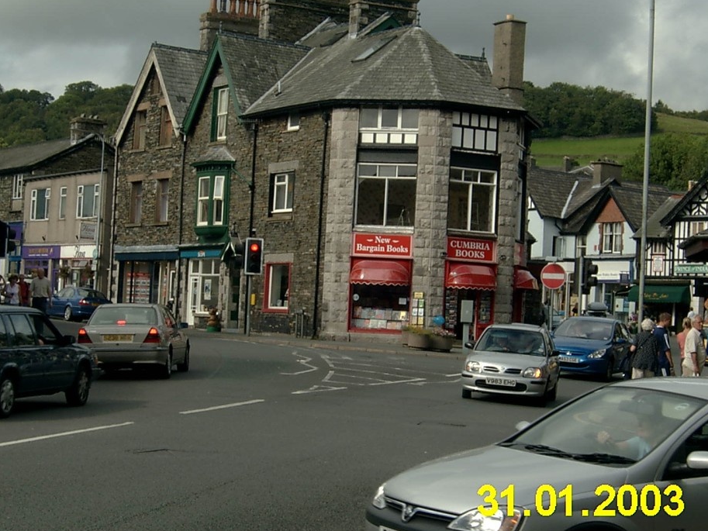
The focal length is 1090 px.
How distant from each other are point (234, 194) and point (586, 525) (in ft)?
134

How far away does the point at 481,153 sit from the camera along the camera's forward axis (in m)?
41.0

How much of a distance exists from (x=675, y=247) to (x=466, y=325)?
30.7m

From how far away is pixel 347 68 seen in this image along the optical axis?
143ft

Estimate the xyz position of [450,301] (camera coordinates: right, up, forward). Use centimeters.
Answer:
(358, -132, 4034)

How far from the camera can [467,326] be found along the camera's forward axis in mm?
38865

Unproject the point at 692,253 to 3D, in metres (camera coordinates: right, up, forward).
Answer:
(6.85, 0.24, 22.10)

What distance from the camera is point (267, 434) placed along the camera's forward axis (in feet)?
46.2

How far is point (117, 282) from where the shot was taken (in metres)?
54.6

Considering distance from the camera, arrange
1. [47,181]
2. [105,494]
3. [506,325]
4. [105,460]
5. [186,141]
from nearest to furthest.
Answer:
[105,494] → [105,460] → [506,325] → [186,141] → [47,181]

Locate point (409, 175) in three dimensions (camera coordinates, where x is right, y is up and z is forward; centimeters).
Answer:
(206, 332, 4042)

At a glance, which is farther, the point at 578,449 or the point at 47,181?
the point at 47,181

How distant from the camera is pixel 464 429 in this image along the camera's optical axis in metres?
15.5

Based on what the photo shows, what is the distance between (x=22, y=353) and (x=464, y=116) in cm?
2753

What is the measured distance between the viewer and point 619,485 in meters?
6.40

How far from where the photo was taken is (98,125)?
7256cm

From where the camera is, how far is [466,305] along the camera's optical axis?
38.3m

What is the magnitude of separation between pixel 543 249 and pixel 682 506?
224ft

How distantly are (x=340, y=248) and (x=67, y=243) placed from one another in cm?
2706

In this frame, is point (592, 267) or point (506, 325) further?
point (592, 267)

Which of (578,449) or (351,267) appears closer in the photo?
(578,449)

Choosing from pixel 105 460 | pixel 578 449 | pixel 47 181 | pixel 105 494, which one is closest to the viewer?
pixel 578 449

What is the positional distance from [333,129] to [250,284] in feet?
23.9
